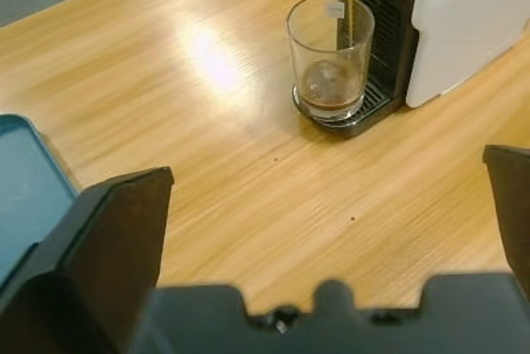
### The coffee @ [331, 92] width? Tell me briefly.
The span of the coffee @ [331, 92] from edge to edge is 55 mm.

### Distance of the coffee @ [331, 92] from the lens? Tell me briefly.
The coffee @ [331, 92] lies at roughly 352 mm from the camera.

